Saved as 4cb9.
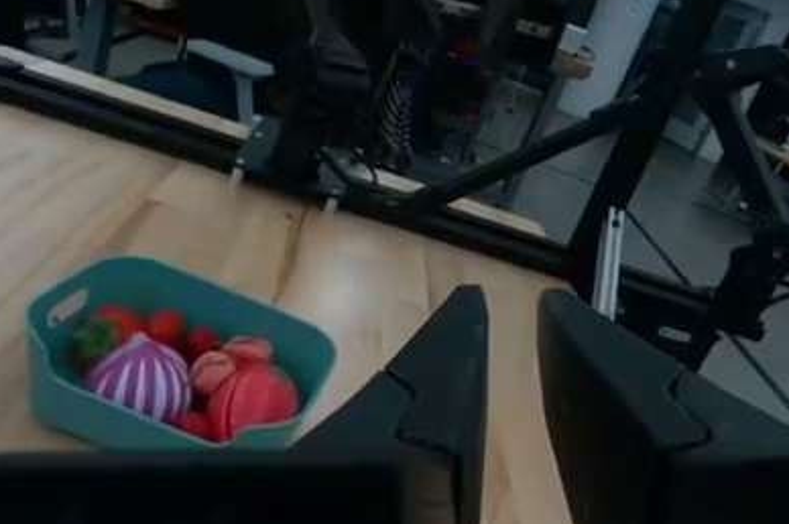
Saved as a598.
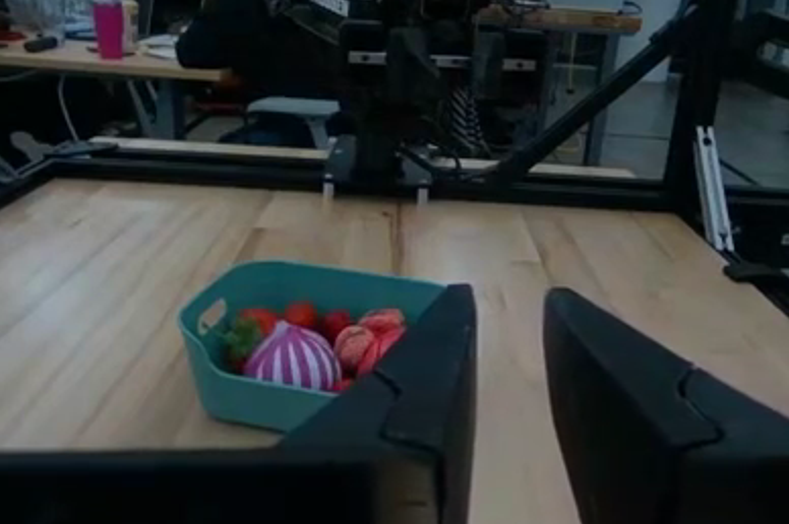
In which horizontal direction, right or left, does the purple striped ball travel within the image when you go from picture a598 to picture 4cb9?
Left

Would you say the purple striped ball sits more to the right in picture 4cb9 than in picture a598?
No

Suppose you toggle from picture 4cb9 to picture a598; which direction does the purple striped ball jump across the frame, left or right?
Right

